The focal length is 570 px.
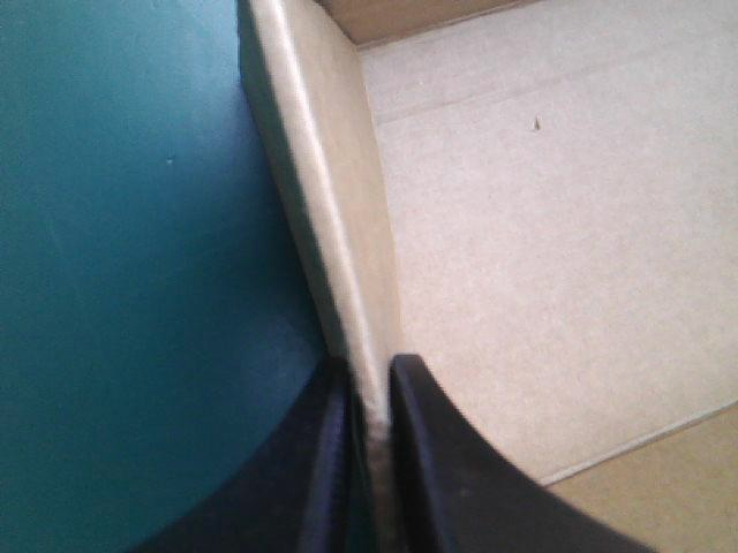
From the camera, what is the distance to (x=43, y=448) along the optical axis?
179mm

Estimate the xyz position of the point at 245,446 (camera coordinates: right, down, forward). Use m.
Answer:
(-0.040, 0.066, 0.191)

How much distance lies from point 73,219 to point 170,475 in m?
0.088

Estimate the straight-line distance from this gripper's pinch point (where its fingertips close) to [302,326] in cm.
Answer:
7.2

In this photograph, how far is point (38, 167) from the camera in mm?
167

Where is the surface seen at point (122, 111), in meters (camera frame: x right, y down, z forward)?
(-0.071, -0.040, 0.169)

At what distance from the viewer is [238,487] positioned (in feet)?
0.238

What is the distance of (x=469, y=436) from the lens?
0.276ft

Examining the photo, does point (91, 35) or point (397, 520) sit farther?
point (91, 35)

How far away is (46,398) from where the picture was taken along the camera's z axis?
177 millimetres

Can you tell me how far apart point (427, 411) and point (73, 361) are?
0.431 ft

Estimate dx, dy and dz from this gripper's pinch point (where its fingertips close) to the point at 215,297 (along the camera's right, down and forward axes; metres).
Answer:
(-0.049, -0.016, 0.062)

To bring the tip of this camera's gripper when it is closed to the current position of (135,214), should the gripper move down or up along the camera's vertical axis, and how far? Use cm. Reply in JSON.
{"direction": "up", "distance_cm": 4.2}

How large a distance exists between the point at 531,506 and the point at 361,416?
0.043 m

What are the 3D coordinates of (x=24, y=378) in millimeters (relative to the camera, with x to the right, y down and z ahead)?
(-103, 40, 175)

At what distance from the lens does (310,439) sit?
0.084m

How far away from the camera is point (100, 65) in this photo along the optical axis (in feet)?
0.545

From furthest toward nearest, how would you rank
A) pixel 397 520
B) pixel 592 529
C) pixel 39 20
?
pixel 39 20
pixel 397 520
pixel 592 529

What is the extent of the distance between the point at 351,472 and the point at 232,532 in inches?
1.90

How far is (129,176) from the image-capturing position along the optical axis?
0.172 meters

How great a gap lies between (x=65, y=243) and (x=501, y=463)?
0.146m

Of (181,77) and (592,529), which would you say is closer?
(592,529)

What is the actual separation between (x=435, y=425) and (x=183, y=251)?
4.58 inches

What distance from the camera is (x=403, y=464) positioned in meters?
0.100

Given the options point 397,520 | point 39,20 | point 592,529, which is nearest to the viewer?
point 592,529

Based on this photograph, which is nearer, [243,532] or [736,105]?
[243,532]

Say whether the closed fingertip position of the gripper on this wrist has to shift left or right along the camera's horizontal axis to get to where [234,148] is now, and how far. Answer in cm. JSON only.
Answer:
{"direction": "left", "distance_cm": 4.2}
